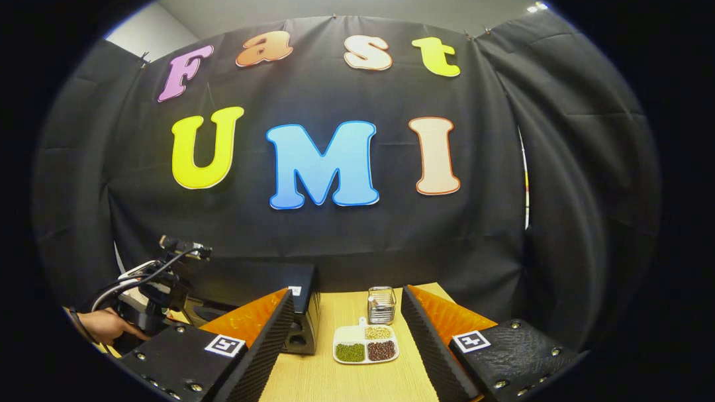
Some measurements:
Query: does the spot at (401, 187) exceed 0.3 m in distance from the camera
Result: Yes.
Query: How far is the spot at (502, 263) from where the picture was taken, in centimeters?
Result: 67.2 cm.
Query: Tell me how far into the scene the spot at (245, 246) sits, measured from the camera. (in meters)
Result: 0.614 m.
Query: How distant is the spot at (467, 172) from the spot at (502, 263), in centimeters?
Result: 44.3 cm.
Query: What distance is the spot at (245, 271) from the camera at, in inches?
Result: 18.8 in.
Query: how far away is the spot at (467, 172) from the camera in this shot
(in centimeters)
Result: 66.7 cm.
